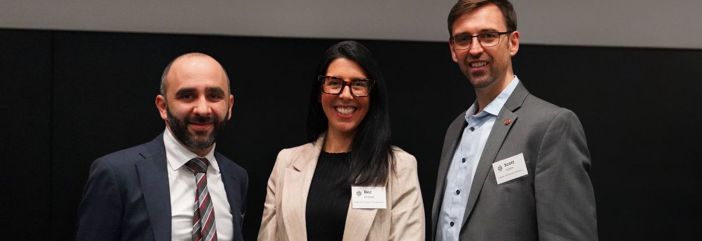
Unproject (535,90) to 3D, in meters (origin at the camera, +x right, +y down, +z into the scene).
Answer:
(1.14, -0.18, 3.82)

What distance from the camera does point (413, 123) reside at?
3.76 m

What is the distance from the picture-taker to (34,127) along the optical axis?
344 cm

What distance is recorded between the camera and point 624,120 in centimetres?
388

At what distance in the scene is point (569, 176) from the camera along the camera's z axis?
220 centimetres

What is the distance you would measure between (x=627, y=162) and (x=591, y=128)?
0.32m

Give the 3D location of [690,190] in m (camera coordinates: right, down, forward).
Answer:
(2.15, 0.44, 3.94)

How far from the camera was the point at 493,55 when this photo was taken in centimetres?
246

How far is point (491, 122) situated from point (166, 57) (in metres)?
1.96

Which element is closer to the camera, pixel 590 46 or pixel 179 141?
pixel 179 141

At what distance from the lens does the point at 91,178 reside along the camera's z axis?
2.18 m

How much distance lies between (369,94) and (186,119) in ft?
2.41

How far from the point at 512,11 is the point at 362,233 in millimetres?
1089

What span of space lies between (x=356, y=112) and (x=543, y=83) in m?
1.78

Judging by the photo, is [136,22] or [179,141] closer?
[179,141]

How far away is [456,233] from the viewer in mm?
2416

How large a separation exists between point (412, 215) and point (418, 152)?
139 centimetres

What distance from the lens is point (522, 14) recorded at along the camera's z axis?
3.91 meters

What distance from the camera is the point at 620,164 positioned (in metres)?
3.88

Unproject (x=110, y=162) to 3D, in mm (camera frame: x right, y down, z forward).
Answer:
(-861, 150, 2186)

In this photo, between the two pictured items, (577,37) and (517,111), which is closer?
(517,111)
